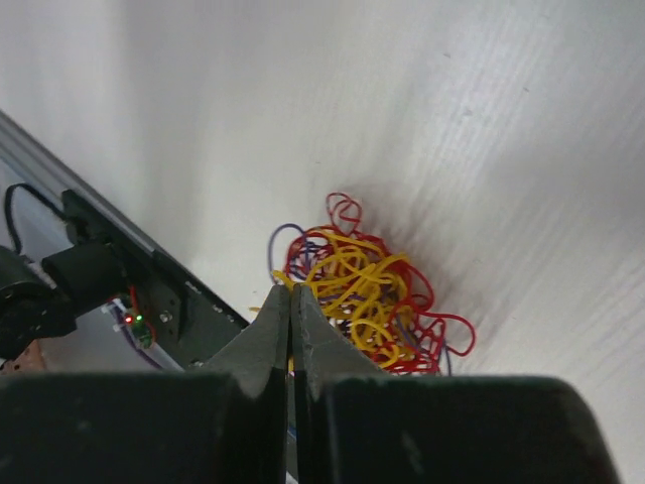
the surface at (216, 452) / the surface at (81, 59) distance = 398 millimeters.
the surface at (112, 189) or the surface at (458, 315) farther away = The surface at (112, 189).
the surface at (458, 315) / the surface at (112, 189) distance = 323 millimeters.
depth of the surface at (216, 452) = 32 millimeters.
distance from camera to the surface at (81, 59) = 342 millimeters.
